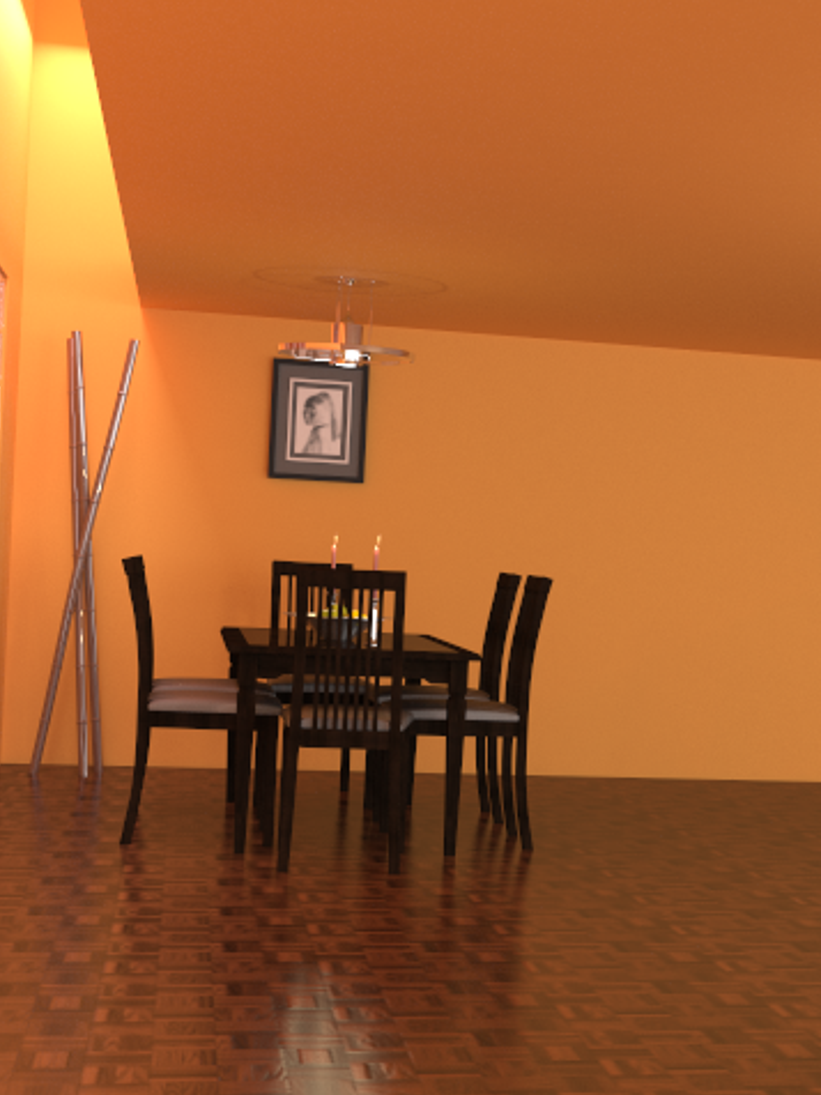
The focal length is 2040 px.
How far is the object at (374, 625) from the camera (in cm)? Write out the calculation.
Endpoints: (377, 534), (374, 645)
Actual size ≈ 32.5 cm
Size in the image = sqrt((377 - 374)^2 + (645 - 534)^2) = 111 px
Distance from the camera = focal length * actual size / size in the image = 2040 * 32.5 / 111 = 597.3 cm
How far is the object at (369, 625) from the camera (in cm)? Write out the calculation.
Endpoints: (275, 631), (393, 625)
Actual size ≈ 35.9 cm
Size in the image = sqrt((393 - 275)^2 + (631 - 625)^2) = 118 px
Distance from the camera = focal length * actual size / size in the image = 2040 * 35.9 / 118 = 620.6 cm
